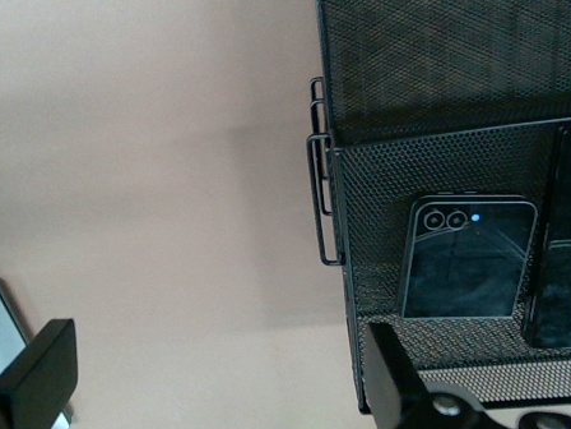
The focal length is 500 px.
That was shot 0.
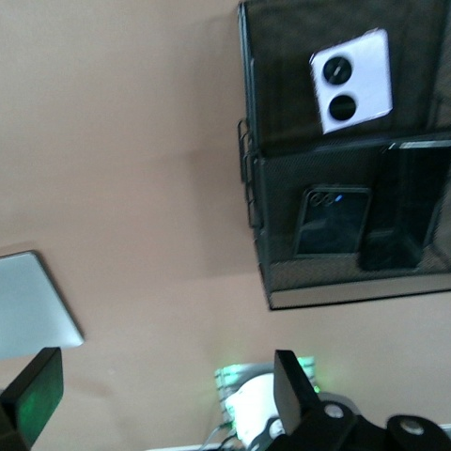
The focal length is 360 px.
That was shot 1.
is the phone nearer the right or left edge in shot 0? Right
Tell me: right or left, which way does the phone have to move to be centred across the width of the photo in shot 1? Left
